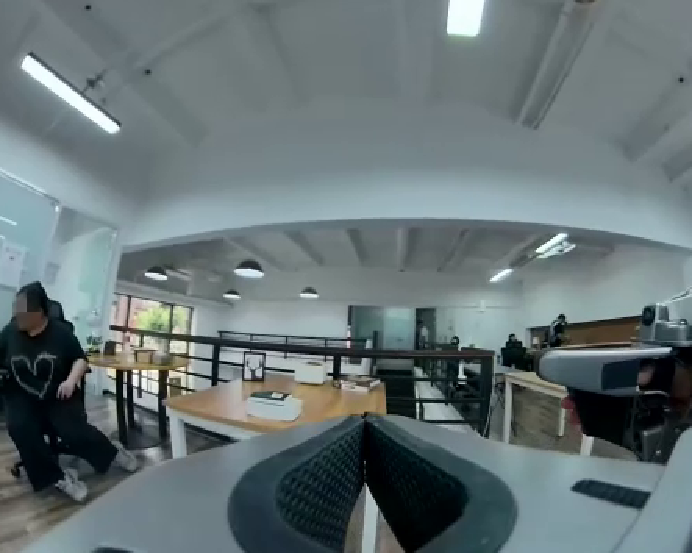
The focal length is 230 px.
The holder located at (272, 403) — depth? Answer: About 85.4 cm.
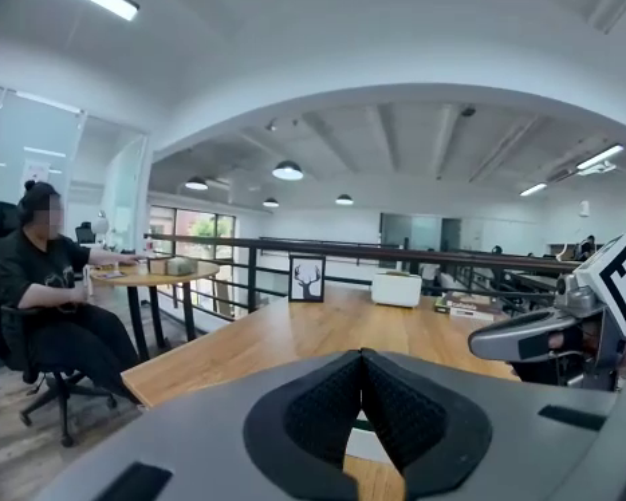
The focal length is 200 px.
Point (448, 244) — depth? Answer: About 551.0 cm.
